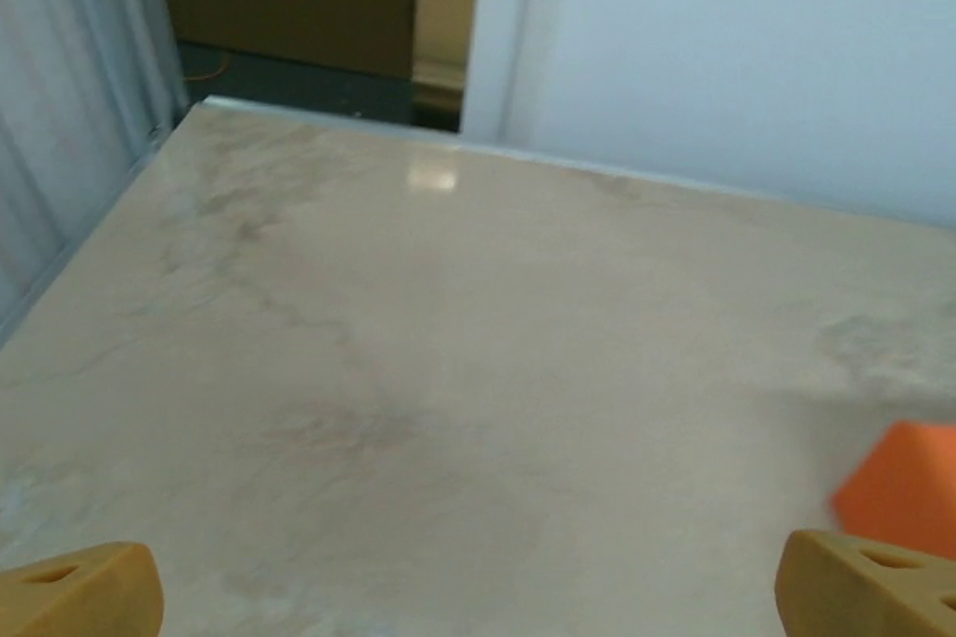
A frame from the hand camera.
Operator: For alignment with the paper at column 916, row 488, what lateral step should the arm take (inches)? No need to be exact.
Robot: 7 inches right
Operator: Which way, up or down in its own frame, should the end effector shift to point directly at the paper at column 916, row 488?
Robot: down
